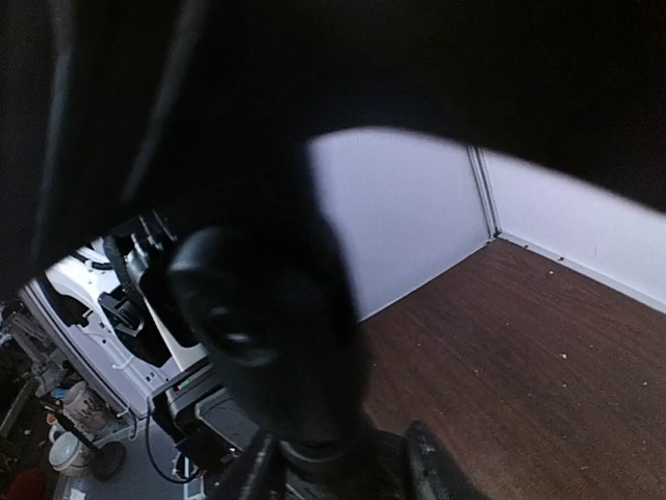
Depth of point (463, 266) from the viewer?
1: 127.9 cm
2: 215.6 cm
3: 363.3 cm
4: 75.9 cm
4

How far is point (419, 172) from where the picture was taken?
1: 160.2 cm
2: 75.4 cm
2

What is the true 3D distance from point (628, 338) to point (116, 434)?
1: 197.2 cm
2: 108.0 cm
2

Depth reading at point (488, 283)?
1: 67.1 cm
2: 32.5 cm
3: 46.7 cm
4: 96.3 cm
1

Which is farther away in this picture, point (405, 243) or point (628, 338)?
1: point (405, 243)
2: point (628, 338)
1

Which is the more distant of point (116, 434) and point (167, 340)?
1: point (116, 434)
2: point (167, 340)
1

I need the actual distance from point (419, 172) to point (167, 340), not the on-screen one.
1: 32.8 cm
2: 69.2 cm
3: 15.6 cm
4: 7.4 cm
2

